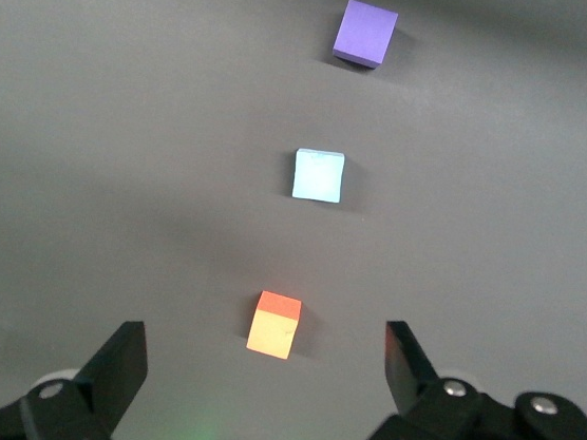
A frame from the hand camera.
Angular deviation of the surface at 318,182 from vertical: 88 degrees
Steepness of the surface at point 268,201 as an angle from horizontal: 0 degrees
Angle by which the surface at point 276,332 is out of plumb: 89 degrees
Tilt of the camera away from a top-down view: 15 degrees
